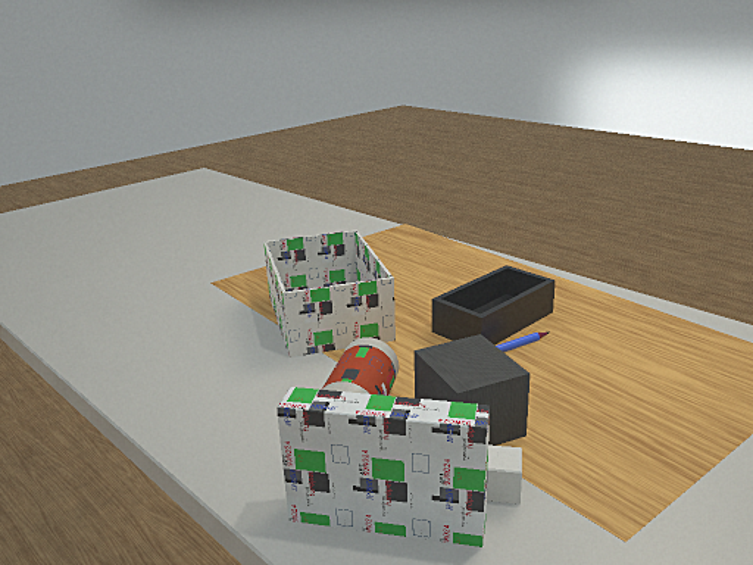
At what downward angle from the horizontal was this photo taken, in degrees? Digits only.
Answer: 23
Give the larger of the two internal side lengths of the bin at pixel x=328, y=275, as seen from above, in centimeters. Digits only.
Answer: 16
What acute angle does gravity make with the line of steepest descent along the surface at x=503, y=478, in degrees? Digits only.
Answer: 1
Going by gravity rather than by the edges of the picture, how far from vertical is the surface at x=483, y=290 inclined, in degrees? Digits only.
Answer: 0
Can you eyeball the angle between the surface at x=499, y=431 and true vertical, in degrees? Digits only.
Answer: 0
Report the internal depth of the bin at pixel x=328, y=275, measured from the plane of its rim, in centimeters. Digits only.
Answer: 7
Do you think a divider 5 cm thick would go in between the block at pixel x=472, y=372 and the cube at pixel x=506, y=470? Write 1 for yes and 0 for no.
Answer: 0
